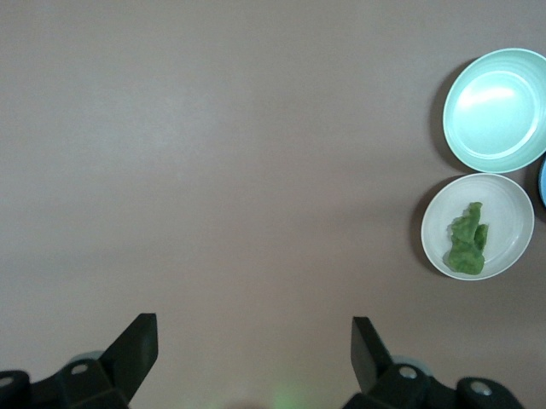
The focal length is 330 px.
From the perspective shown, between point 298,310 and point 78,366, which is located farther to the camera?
point 298,310

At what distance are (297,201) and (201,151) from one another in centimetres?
19.2

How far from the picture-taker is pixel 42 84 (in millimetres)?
562

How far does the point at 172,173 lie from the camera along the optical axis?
0.59 m

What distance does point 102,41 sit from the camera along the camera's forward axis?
0.55 m

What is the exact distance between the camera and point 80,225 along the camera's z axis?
0.61 meters

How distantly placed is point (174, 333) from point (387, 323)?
0.42m

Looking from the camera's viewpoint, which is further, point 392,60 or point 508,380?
point 508,380

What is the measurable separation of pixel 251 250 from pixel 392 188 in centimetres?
28.1

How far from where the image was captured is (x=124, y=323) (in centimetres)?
65.7

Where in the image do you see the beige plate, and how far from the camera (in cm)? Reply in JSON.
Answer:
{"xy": [512, 213], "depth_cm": 58.9}

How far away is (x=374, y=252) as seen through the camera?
2.033 feet

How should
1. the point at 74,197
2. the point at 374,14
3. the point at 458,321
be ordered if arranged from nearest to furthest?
1. the point at 374,14
2. the point at 74,197
3. the point at 458,321

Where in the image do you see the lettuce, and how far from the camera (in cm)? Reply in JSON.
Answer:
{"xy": [468, 239], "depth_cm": 57.1}

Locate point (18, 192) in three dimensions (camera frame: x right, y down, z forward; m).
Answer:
(-0.474, -0.028, 0.603)

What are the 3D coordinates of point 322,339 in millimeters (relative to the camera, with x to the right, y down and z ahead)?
(93, 263, 659)

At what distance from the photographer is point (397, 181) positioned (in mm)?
591

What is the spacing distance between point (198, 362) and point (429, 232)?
0.52 meters

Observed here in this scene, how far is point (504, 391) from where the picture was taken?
0.309ft
